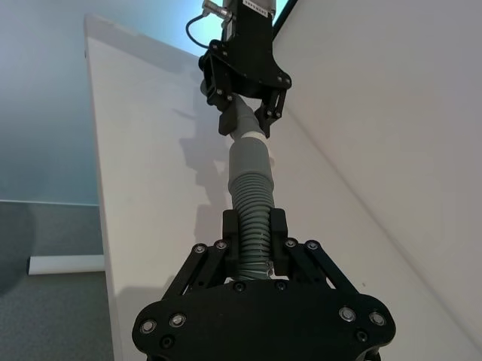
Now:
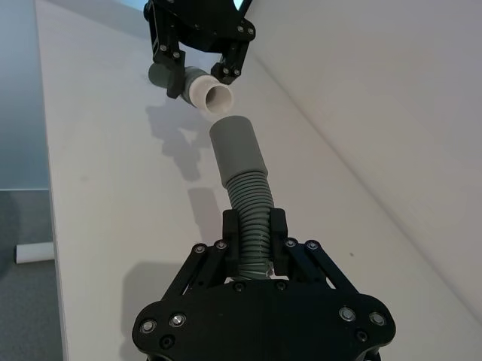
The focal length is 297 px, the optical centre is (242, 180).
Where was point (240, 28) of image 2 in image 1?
[279, 78]
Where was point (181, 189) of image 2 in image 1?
[211, 215]
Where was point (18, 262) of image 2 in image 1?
[30, 273]
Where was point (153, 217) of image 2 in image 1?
[188, 239]
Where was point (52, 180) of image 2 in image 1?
[104, 200]
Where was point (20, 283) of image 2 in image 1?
[30, 295]
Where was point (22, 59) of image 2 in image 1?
[61, 84]
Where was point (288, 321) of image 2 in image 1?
on the gripper
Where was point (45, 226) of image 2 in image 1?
[59, 240]
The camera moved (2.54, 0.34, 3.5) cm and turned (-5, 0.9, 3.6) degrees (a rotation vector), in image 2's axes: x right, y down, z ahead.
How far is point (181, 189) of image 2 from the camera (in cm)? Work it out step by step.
Same point in image 1: (211, 215)
Lens distortion: small
With the camera's turn undone = (211, 215) rotated by (5, -0.9, -3.6) degrees = (208, 191)
Parallax in x = 208 - 181 = 27 px
Pixels from centre = 208 - 242 = -34 px
Depth = (focal length * move right - pixels from centre * move ahead) / parallax = (297 * 2.54 - (-34) * 3.5) / 27 = (754.38 - (-119)) / 27 = 873.38 / 27 = 32.3 cm
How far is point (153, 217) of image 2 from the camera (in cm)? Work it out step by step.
Same point in image 1: (188, 239)
Lens distortion: small
With the camera's turn undone = (188, 239) rotated by (5, -0.9, -3.6) degrees = (187, 216)
Parallax in x = 187 - 153 = 34 px
Pixels from centre = 187 - 242 = -55 px
Depth = (focal length * move right - pixels from centre * move ahead) / parallax = (297 * 2.54 - (-55) * 3.5) / 34 = (754.38 - (-192.5)) / 34 = 946.88 / 34 = 27.8 cm
